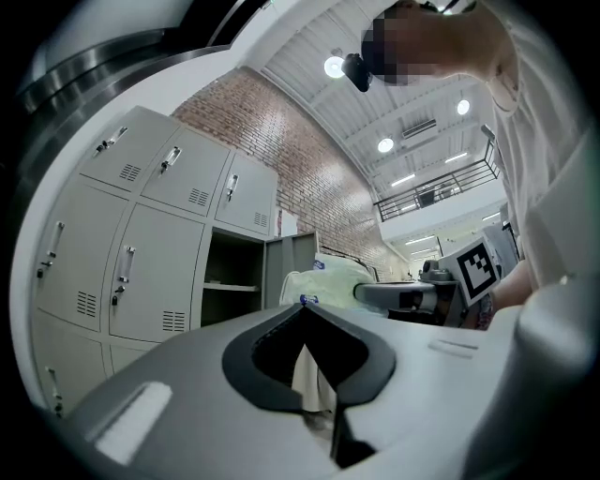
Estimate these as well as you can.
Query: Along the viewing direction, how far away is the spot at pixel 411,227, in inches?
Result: Maybe 146.0 inches.
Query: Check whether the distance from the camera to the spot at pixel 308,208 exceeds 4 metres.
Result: no
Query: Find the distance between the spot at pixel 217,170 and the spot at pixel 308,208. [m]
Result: About 1.277 metres.
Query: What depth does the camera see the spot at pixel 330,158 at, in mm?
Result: Close to 2896 millimetres.
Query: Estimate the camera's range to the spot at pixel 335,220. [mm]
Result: Roughly 2185 millimetres from the viewpoint.
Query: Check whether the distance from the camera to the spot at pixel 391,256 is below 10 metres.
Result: yes
